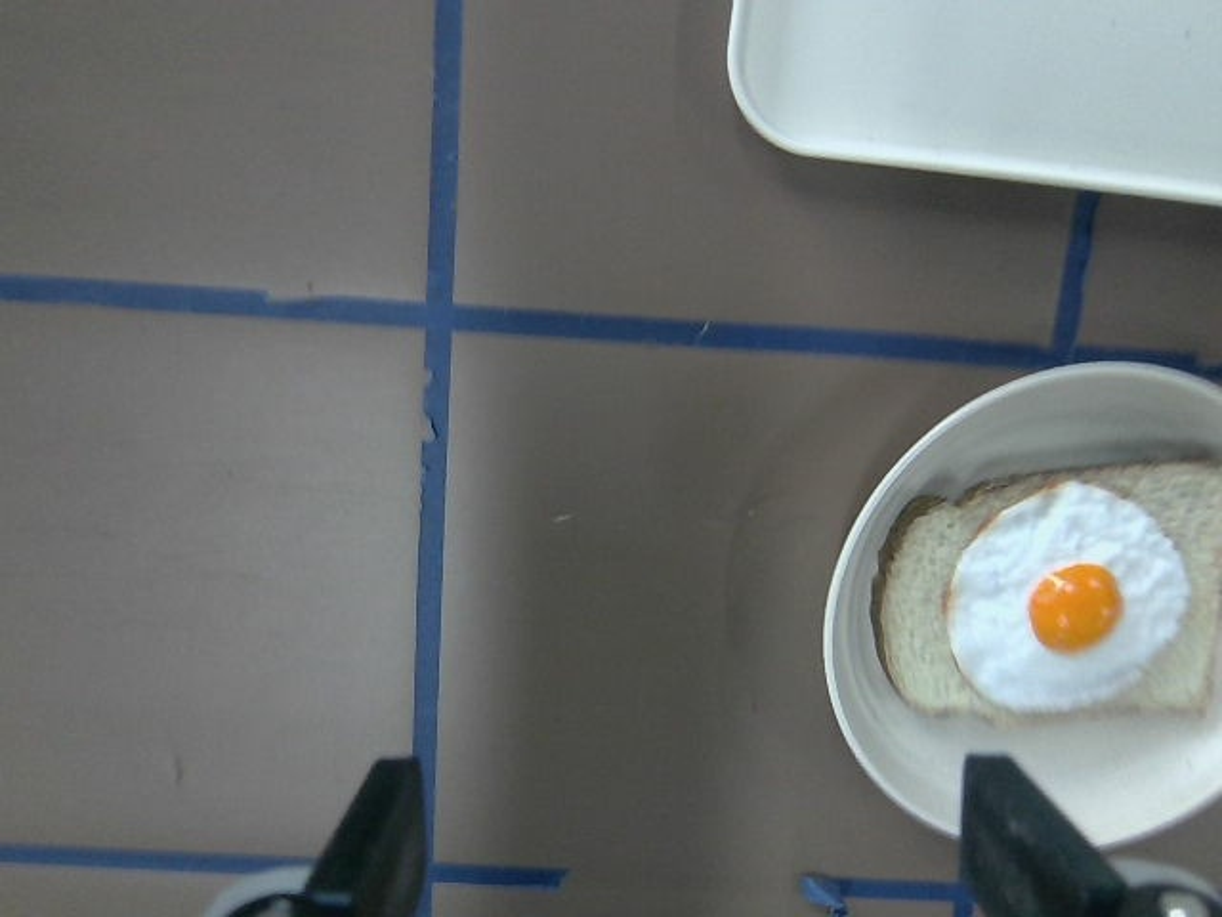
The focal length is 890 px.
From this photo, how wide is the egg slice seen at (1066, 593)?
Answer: Approx. 91 millimetres
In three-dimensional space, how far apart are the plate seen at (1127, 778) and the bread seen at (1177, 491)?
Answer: Approx. 125 millimetres
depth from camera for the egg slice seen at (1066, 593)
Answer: Approx. 330 millimetres
